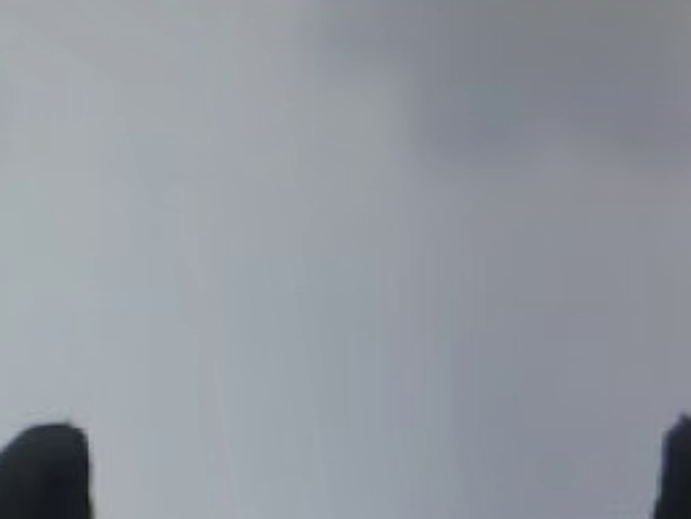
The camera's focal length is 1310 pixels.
Distance of the spot at pixel (295, 199) from the lens? (in cm)
Answer: 27.9
Distance from camera: which is greater, the spot at pixel (95, 362) or the spot at pixel (684, 472)?
Answer: spot at pixel (95, 362)
camera to the spot at pixel (561, 220) distance pls
(in cm)
Answer: 28.5
From the camera, how far is the spot at pixel (569, 504)? (in cm)
Answer: 28.5
